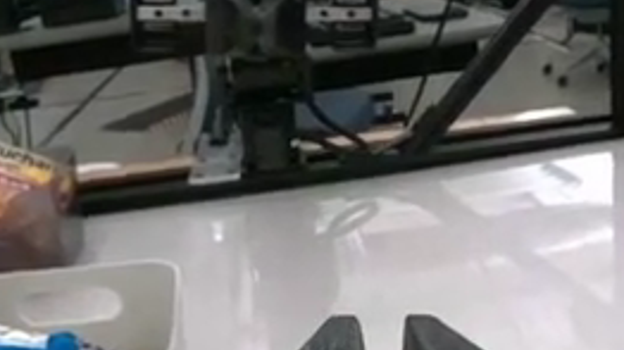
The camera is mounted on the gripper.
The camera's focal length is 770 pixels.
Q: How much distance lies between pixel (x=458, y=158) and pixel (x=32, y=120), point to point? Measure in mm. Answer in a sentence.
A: I'd say 717 millimeters.
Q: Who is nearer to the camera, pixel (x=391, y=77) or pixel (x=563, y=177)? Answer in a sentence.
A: Pixel (x=563, y=177) is in front.
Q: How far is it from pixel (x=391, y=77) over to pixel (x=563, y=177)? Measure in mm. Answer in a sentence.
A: The distance is about 506 millimeters.
